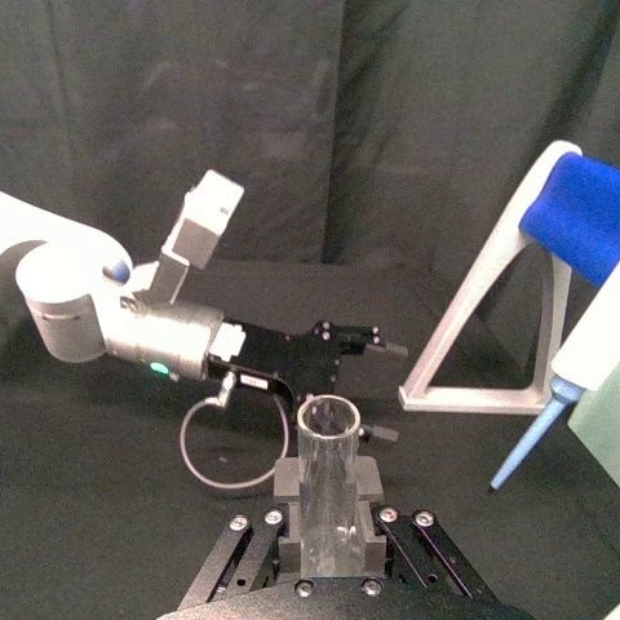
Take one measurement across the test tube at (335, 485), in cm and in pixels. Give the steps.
Real size: about 1.5 cm
Opposite edges: (300, 487), (355, 485)
Size in pixels = sqrt((355 - 300)^2 + (487 - 485)^2) = 55 px
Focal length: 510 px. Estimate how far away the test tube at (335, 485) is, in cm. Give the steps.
Depth = focal length * real size / size in pixels = 510 * 1.5 / 55 = 13.9 cm
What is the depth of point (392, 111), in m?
0.73
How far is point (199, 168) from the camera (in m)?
0.74
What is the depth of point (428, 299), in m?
0.76
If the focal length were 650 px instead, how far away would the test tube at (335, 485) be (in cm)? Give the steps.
Depth = focal length * real size / size in pixels = 650 * 1.5 / 55 = 17.7 cm
